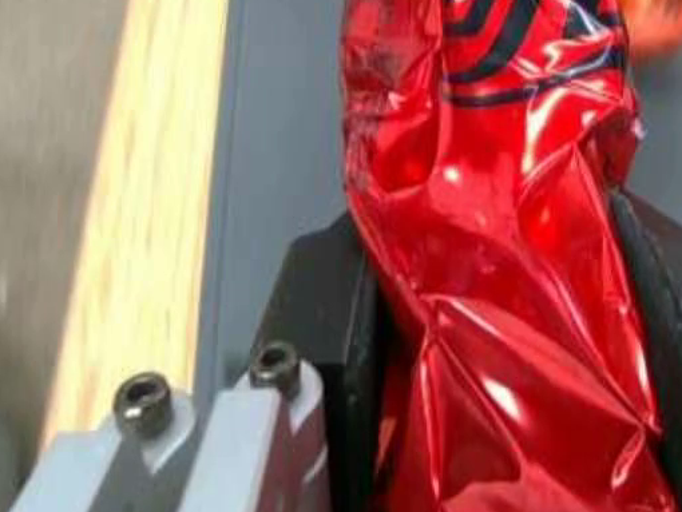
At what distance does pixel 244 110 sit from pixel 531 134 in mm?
109

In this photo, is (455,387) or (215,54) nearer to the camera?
(455,387)

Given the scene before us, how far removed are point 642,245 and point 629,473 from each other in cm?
2.8

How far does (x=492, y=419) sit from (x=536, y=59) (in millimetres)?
44

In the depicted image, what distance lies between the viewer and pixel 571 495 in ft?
0.256

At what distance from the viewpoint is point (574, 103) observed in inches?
3.79

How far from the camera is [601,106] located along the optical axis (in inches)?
3.74

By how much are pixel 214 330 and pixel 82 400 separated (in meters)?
0.030

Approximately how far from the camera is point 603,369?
0.274ft

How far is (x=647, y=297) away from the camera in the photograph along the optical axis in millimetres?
89

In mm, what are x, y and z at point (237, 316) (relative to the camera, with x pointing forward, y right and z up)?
(162, -24, -10)

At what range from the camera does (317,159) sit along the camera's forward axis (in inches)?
7.10

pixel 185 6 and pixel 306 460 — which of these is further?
pixel 185 6

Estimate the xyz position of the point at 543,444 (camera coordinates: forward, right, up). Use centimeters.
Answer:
(8.0, 2.6, -1.8)

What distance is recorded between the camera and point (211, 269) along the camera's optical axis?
0.550ft

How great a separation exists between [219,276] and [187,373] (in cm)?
1.9

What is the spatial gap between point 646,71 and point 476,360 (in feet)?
0.475

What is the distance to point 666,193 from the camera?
0.174 m

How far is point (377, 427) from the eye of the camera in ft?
0.294

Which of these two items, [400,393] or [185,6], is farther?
[185,6]

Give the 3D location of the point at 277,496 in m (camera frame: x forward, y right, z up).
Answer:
(0.071, -0.006, -0.019)
